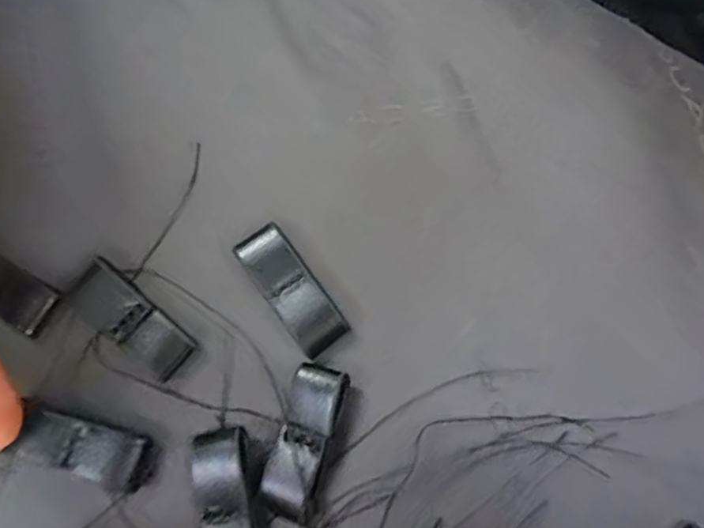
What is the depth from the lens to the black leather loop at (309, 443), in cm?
12.3
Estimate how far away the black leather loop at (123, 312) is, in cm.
13.1
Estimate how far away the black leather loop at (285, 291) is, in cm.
13.1
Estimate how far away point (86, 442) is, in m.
0.122
